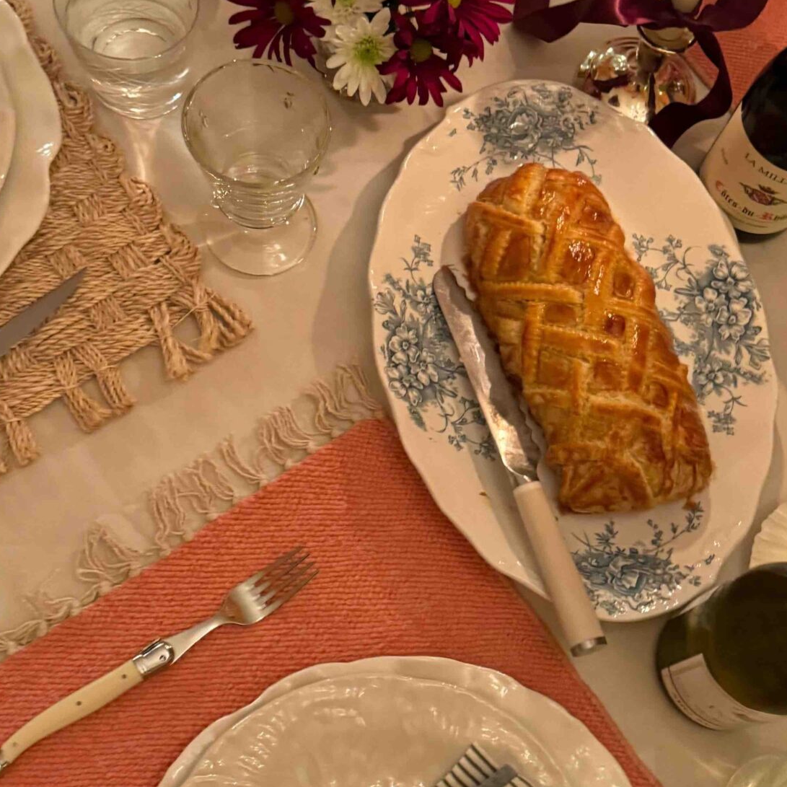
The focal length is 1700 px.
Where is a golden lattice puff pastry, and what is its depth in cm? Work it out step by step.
Location: (584, 343)
Edge pixels: (511, 174), (658, 502)
Size in pixels = √((658 − 511)² + (502 − 174)²) = 359 px
Real size ≈ 20.3 cm
Distance = focal length × real size / size in pixels = 1700 × 20.3 / 359 = 96.1 cm
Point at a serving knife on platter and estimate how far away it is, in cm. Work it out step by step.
Location: (518, 467)
Edge pixels: (444, 267), (592, 652)
Size in pixels = √((592 − 444)² + (652 − 267)²) = 412 px
Real size ≈ 22.8 cm
Distance = focal length × real size / size in pixels = 1700 × 22.8 / 412 = 94.1 cm
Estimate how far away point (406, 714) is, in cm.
89.5
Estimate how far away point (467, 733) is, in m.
0.896
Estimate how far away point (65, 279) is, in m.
0.964
